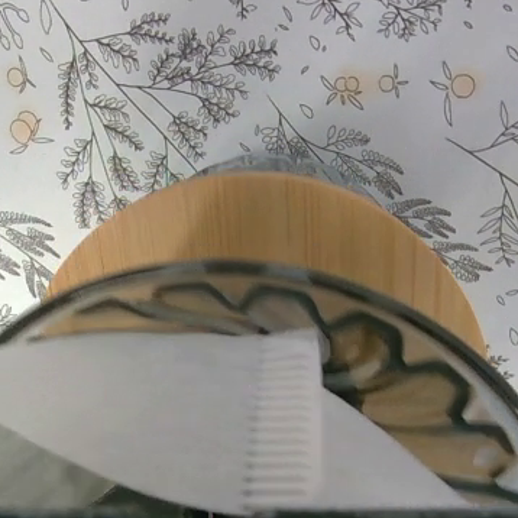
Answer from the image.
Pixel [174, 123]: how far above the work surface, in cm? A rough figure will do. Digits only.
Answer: 0
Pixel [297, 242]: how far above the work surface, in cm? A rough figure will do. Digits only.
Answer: 11
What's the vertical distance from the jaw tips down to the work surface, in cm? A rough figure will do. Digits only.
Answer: 11
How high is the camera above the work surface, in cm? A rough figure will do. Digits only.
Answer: 24
